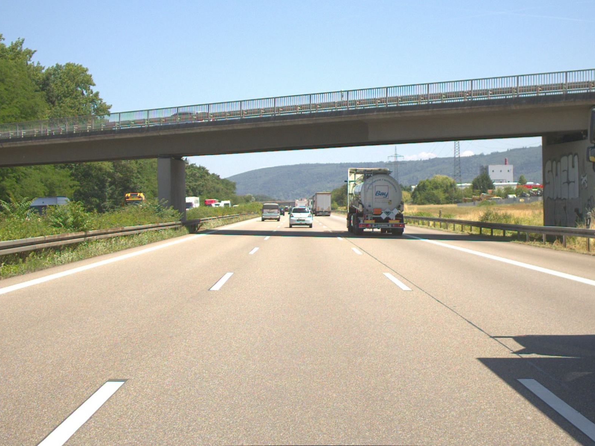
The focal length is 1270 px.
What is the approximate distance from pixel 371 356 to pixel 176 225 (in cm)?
4986

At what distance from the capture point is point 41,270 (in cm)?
2885

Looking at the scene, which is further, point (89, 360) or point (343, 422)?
point (89, 360)

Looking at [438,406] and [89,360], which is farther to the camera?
[89,360]

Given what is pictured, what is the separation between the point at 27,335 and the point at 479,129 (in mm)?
48457

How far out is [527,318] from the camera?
57.0ft

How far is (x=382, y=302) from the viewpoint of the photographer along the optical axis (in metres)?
20.2

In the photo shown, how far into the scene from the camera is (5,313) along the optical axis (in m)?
17.9

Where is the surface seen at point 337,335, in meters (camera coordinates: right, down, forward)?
(0.47, 1.32, 15.10)

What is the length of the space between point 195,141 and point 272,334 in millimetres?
60642

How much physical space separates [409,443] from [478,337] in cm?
676

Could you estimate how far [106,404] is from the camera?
32.2ft

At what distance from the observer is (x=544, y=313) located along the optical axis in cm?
1806

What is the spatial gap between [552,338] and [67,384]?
6.25 m

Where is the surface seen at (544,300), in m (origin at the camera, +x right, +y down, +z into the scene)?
(4.00, 1.25, 20.63)

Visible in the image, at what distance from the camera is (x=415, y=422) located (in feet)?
29.8

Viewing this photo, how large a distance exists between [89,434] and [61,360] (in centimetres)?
425

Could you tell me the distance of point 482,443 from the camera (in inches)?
325

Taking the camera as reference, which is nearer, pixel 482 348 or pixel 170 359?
pixel 170 359

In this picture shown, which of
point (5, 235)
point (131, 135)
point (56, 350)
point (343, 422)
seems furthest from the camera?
point (131, 135)

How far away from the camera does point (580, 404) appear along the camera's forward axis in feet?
32.4

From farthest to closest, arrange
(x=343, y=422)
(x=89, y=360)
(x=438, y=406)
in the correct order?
(x=89, y=360)
(x=438, y=406)
(x=343, y=422)

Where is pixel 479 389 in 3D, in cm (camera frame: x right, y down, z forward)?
(153, 139, 1071)
